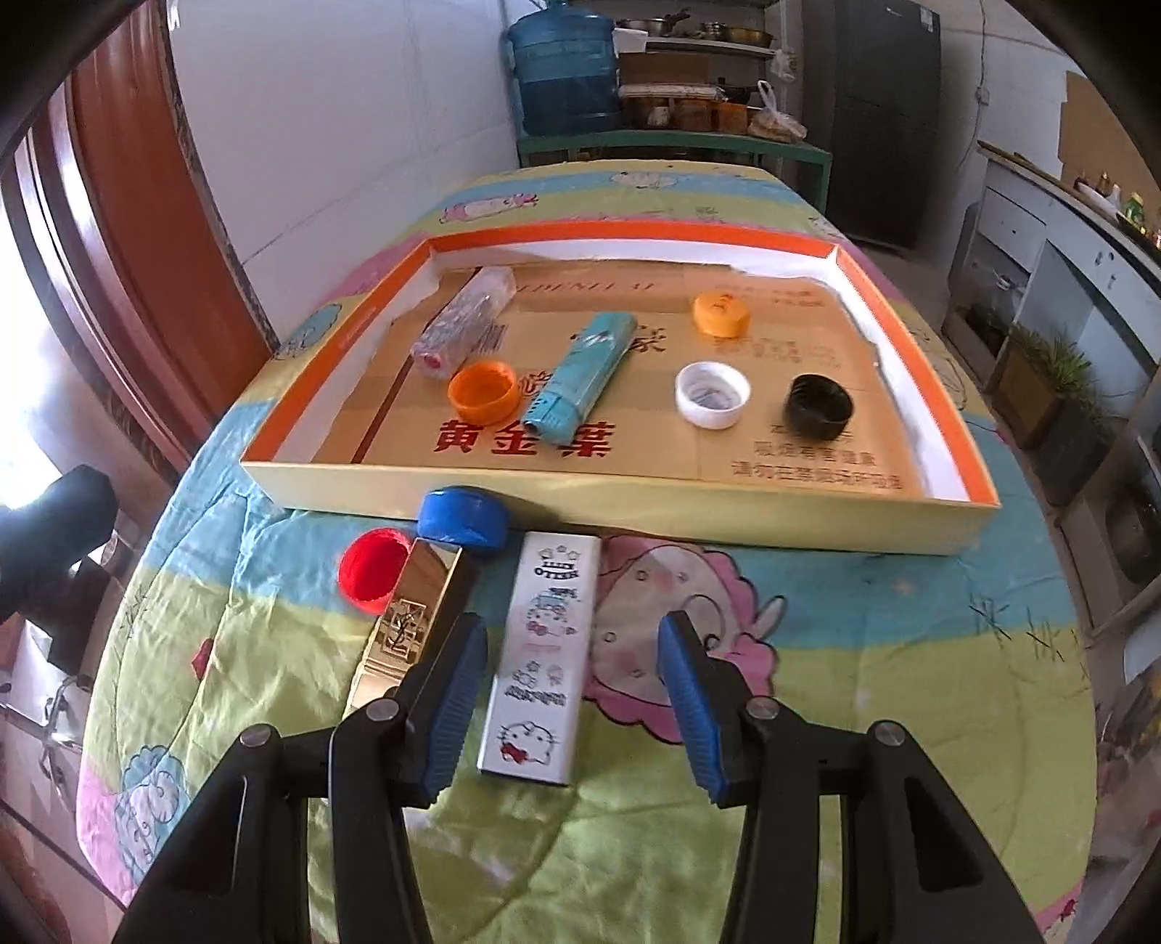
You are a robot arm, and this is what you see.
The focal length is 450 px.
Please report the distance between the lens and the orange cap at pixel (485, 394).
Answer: 19.5 centimetres from the camera.
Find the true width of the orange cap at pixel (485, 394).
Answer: 3.1 centimetres wide.
